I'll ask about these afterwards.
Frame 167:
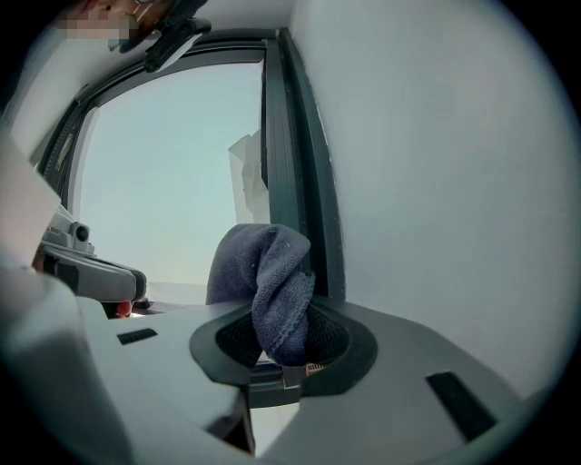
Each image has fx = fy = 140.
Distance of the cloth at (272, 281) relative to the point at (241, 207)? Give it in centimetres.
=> It comes to 23.3 cm.
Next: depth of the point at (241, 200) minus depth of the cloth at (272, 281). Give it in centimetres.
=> Roughly 20.0 cm farther from the camera.
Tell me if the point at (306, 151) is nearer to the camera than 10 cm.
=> nope
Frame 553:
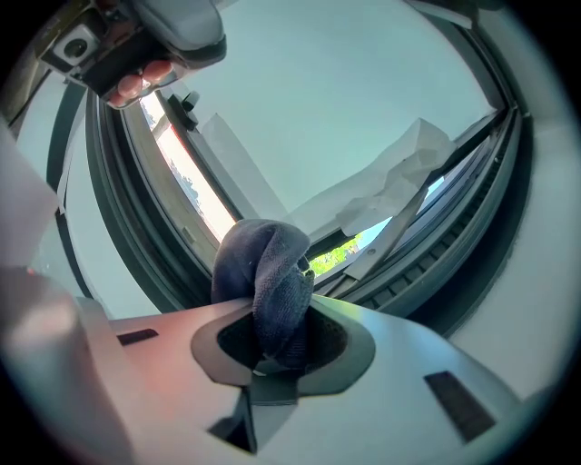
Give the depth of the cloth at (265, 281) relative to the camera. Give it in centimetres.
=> Somewhere near 7.6 cm.
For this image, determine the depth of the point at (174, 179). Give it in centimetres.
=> 17.8 cm or so.
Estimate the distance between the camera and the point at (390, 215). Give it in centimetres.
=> Somewhere near 14.9 cm.
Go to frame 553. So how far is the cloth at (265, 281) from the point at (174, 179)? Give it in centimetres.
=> About 23.2 cm.
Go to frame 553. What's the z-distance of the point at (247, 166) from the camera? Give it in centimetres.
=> The camera is 25.1 cm from the point at (247, 166).
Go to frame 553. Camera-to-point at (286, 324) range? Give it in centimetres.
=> 6.9 cm, roughly.
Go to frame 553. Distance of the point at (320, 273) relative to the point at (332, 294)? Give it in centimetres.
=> About 9.8 cm, straight-line.
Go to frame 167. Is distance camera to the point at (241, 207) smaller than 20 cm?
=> nope
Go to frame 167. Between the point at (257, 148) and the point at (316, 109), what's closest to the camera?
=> It's the point at (316, 109).
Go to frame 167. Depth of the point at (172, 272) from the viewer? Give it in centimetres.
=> I'd say 27.3 cm.
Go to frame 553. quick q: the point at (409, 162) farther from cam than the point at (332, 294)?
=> yep
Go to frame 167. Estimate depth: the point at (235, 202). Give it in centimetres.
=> Close to 28.2 cm.
